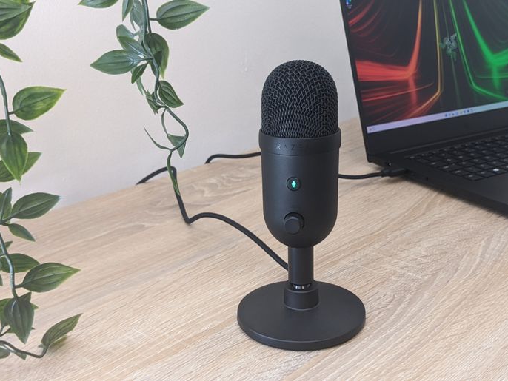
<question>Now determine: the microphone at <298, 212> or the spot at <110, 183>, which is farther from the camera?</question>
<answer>the spot at <110, 183></answer>
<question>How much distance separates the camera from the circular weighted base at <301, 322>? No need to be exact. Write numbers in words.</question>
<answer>seventy-eight centimetres</answer>
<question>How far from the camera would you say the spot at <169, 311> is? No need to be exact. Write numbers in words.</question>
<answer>eighty-one centimetres</answer>
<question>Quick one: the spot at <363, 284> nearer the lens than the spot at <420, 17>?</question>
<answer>yes</answer>
